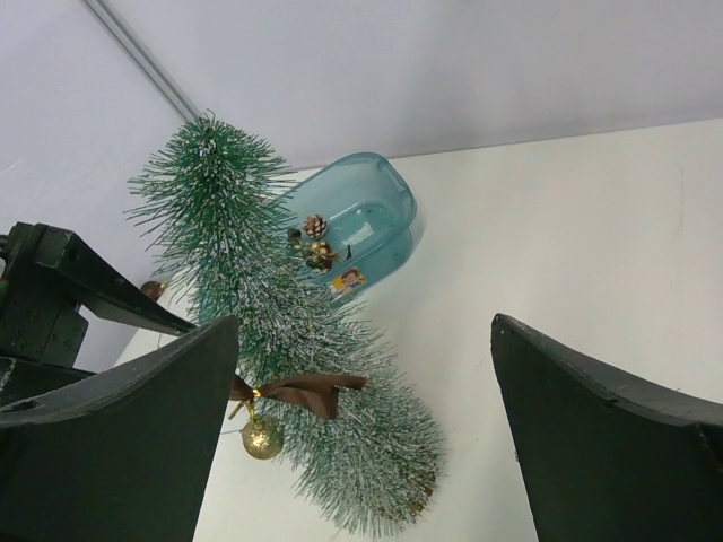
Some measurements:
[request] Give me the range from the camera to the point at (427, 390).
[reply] Approximately 0.518 m.
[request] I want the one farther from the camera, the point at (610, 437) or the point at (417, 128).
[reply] That's the point at (417, 128).
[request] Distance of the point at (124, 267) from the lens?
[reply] About 0.887 m from the camera.
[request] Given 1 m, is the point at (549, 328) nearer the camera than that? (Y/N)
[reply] Y.
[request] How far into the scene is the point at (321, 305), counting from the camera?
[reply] It's roughly 0.271 m from the lens.
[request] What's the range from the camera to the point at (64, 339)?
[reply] That's 0.256 m.
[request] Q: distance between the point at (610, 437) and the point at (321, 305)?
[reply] It comes to 0.207 m.
